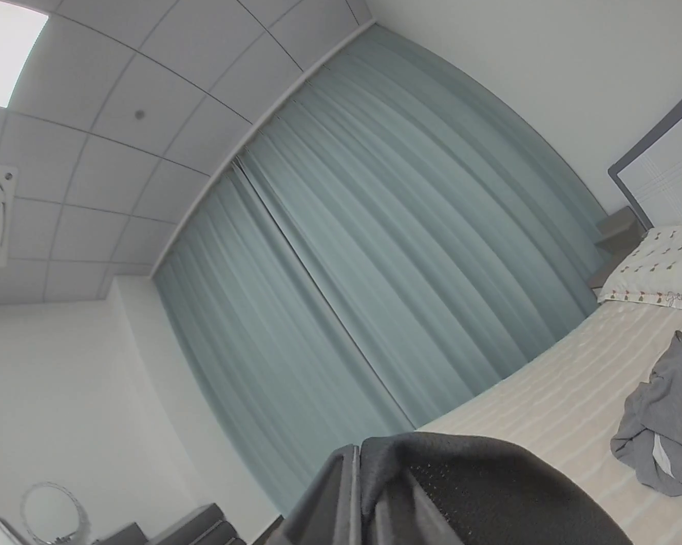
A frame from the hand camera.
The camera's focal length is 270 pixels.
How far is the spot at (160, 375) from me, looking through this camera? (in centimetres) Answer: 202 cm
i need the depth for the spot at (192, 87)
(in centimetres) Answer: 154 cm
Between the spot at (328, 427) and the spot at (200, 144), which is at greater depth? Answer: The spot at (200, 144)
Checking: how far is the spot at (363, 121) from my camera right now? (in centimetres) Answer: 175 cm
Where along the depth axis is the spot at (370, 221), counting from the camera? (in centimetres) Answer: 166 cm
